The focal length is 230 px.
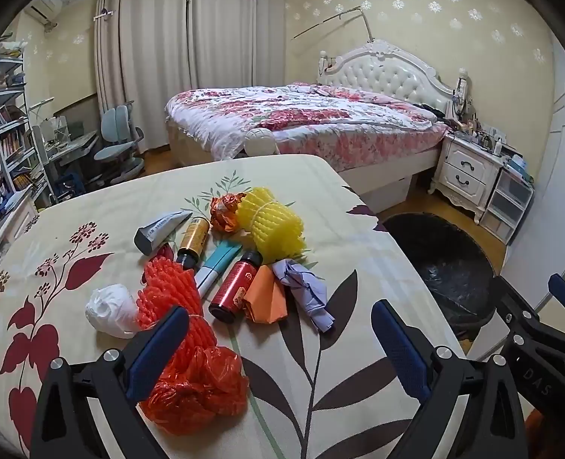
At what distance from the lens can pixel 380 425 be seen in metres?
0.11

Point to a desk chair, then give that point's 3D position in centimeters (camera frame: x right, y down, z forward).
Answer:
(119,139), at (-174.2, -100.1, 188.8)

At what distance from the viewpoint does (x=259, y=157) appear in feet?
1.51

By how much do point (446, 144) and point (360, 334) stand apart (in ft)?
6.23

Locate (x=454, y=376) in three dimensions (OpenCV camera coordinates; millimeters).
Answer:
(54, 45, 45)

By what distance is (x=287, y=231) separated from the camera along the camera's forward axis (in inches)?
8.24

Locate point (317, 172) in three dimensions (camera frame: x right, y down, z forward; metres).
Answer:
(0.063, -0.103, 0.408)

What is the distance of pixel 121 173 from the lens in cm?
192.0

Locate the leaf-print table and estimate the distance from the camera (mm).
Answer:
(333, 383), 137 mm

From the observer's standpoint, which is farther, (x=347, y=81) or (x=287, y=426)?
(x=347, y=81)

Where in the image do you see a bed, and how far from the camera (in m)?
(307, 120), 0.783 m

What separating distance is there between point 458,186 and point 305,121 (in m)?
1.47

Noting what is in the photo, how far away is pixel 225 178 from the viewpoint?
1.265 ft

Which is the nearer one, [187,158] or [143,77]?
[187,158]

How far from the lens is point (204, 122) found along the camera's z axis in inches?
35.63

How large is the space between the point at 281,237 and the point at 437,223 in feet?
1.32

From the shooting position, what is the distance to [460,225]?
135.9cm

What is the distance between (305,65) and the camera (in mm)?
2788

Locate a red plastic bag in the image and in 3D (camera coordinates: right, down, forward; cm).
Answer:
(198, 387), at (-4.8, 9.0, 10.2)

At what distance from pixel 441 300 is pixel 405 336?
38.7 cm

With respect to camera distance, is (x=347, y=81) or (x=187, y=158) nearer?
(x=187, y=158)

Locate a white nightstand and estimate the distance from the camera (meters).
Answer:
(464, 173), 1.340 meters
